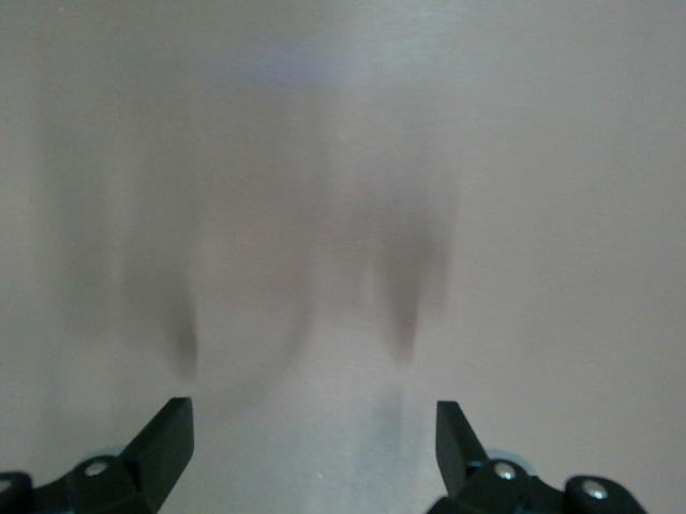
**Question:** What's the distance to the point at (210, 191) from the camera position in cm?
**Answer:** I'd say 16.3 centimeters.

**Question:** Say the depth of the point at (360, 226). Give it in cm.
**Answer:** That's 17.1 centimeters.

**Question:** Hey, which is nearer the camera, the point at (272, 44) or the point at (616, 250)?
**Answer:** The closer one is the point at (272, 44).

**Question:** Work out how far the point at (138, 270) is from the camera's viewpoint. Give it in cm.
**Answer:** Looks like 16.5 centimeters.

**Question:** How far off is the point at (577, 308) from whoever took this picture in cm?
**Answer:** Approximately 18.5 centimeters.

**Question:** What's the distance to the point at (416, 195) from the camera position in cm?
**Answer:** Roughly 17.1 centimeters.

